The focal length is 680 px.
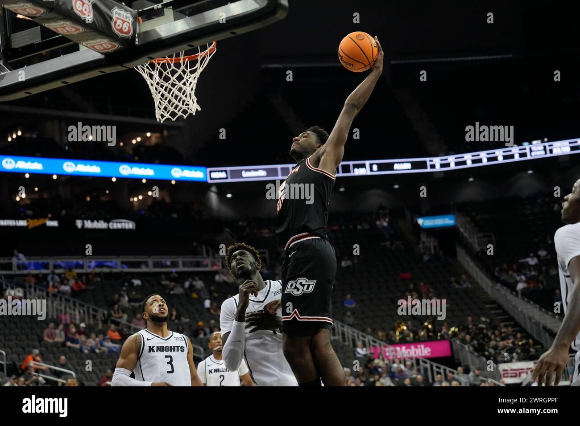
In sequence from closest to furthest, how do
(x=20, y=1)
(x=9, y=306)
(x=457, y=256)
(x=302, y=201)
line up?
(x=302, y=201) → (x=20, y=1) → (x=9, y=306) → (x=457, y=256)

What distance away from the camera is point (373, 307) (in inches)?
813

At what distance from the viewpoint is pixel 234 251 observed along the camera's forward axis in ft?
16.4

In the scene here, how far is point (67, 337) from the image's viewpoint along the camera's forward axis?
1501 cm

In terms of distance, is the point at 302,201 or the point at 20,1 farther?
the point at 20,1

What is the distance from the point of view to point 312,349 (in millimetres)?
3836

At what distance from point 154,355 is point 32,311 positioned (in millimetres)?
12169

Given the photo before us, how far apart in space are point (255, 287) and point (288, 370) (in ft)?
2.18

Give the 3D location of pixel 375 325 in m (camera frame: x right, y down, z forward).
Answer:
(2.47, 3.24, 19.62)

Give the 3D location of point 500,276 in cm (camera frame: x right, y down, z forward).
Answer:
(695, 208, 2241)

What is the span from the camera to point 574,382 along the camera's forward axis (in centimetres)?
324

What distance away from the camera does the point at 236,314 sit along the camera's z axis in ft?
14.4

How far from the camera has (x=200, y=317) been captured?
1853cm

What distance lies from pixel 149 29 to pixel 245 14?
96cm

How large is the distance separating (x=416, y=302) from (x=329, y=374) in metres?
16.3

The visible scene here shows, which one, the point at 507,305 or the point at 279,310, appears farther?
the point at 507,305

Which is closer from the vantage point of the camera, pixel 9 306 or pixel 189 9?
pixel 189 9

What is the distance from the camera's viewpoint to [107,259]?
70.7ft

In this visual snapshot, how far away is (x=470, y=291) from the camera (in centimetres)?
2173

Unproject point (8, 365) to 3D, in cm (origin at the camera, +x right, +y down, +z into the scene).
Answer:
(-512, 277, 1236)

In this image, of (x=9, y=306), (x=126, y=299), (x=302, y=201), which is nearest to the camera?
(x=302, y=201)

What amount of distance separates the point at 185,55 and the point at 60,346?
7933mm

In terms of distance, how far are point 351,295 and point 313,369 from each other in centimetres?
1828
